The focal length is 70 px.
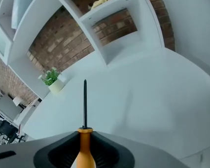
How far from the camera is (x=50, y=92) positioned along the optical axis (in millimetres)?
625

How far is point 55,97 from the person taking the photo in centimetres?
42.0

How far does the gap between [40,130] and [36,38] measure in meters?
0.852

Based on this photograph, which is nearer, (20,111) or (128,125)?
(128,125)

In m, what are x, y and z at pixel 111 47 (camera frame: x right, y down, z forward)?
(0.050, -0.257, 0.524)

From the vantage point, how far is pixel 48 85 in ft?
1.576

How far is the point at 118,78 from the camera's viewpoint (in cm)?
26.8

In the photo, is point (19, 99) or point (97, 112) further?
point (19, 99)

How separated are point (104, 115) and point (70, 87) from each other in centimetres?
34.1

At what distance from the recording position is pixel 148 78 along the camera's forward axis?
0.688ft

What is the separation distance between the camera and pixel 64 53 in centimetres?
63.3

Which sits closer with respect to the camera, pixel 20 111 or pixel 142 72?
pixel 142 72

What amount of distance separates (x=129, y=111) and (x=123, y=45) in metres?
0.473

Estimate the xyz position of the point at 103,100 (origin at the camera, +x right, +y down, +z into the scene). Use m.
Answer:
(-0.004, 0.048, 0.219)

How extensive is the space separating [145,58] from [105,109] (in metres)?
0.265

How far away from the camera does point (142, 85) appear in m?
0.201

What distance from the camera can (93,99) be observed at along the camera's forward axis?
238 mm
